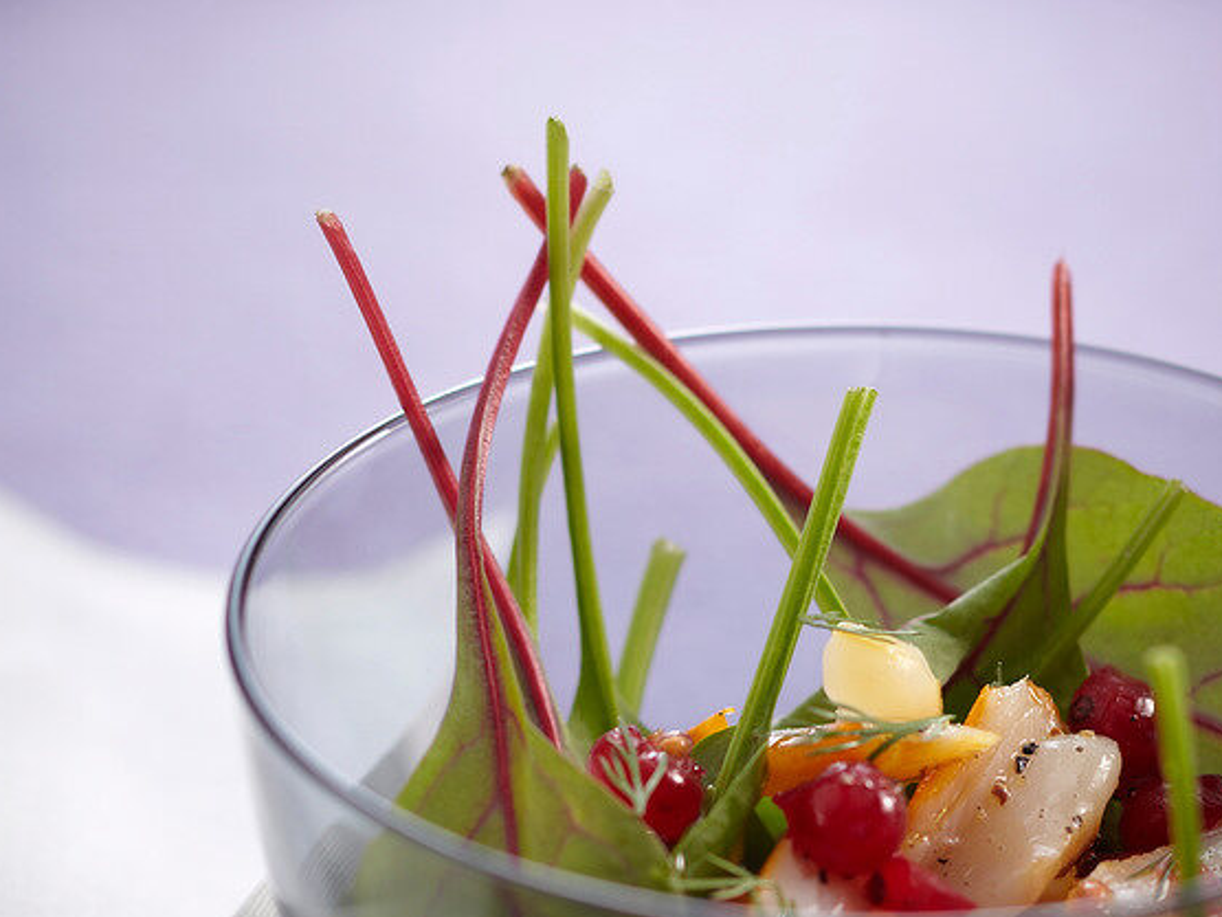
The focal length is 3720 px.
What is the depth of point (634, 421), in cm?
40.4
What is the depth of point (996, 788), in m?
0.351
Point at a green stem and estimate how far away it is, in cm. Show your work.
Pixel: (572, 467)
Edge pixels: (552, 117), (596, 733)
Apparent span = sqrt((596 - 552)^2 + (733 - 117)^2) = 618 px
Actual span: about 6.1 cm
Depth = focal length * actual span / apparent span = 3720 * 6.1 / 618 = 36.7 cm
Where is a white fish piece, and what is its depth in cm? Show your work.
Pixel: (1014, 801)
Edge pixels: (952, 887), (1067, 733)
Apparent span = sqrt((1067 - 952)^2 + (887 - 733)^2) = 192 px
Actual span: about 1.8 cm
Depth = focal length * actual span / apparent span = 3720 * 1.8 / 192 = 34.9 cm
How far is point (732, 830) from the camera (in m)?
0.348
